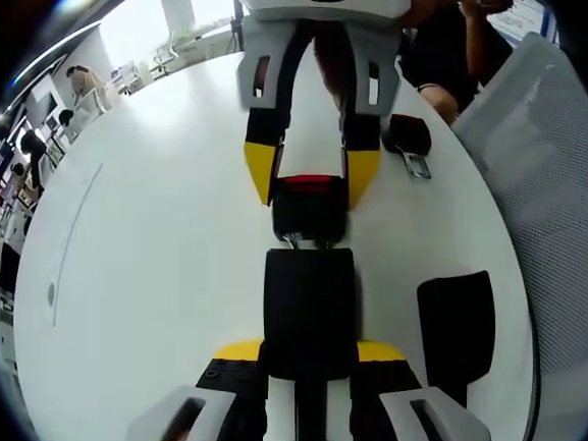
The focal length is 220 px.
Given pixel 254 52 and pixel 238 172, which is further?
pixel 238 172

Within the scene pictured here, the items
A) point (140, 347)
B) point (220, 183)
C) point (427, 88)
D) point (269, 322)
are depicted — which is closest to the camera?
point (269, 322)

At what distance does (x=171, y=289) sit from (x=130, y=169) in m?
0.200

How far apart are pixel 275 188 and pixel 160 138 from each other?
236 mm

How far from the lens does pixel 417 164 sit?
185mm

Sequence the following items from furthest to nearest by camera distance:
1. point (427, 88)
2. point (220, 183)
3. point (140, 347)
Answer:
1. point (427, 88)
2. point (220, 183)
3. point (140, 347)

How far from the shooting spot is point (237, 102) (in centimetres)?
27.7

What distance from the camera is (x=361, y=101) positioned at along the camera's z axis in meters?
0.113

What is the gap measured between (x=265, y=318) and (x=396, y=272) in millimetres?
97

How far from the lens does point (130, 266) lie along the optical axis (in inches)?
6.20

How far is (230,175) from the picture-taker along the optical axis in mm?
197

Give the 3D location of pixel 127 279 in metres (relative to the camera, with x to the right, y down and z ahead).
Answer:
(-0.155, 0.051, 0.151)

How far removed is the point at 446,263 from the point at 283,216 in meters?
0.132

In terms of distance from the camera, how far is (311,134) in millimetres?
218

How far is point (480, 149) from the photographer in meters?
0.189

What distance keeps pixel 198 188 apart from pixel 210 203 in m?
0.026

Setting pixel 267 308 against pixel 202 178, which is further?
pixel 202 178

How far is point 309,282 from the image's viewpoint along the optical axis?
106mm

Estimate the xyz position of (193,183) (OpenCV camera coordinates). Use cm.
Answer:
(-10.1, -3.8, 19.8)

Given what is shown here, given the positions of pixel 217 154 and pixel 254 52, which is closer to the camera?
pixel 254 52

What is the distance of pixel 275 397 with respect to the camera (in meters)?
0.104

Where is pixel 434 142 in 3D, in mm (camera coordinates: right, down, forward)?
(168, -98, 209)

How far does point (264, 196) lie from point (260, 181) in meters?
0.011
